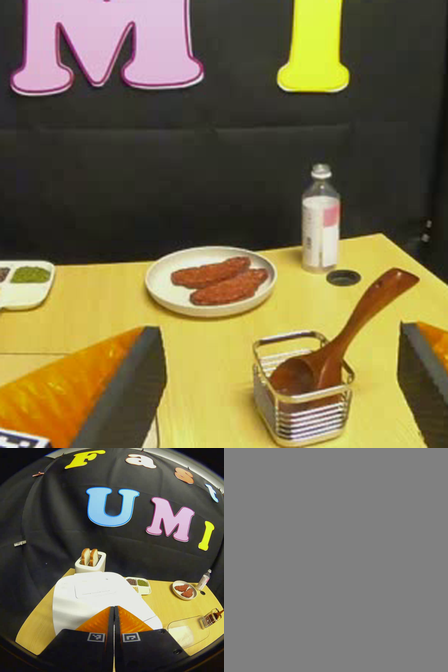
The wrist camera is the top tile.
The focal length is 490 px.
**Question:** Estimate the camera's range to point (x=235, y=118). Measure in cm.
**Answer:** 92.3 centimeters

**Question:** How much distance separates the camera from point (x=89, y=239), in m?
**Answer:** 0.935 meters

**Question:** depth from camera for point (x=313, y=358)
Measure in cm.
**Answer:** 41.4 centimeters

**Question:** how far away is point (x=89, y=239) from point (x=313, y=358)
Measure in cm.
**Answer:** 63.1 centimeters

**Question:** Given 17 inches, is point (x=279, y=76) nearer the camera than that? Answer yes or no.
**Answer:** no

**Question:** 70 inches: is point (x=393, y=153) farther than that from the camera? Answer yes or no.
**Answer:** no

